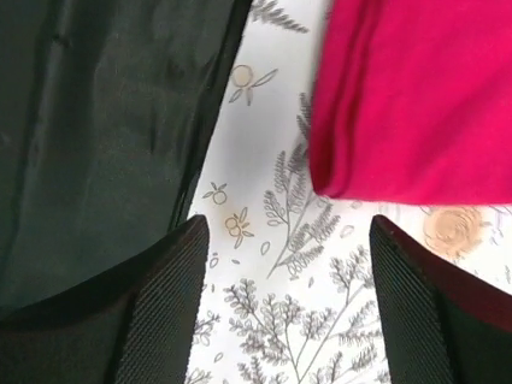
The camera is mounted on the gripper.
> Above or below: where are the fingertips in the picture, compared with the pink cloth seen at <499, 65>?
below
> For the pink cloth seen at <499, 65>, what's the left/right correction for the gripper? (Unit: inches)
3.3 inches to the right
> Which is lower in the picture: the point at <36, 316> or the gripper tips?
the point at <36, 316>
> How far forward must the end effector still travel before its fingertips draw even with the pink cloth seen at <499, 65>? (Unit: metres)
0.072 metres
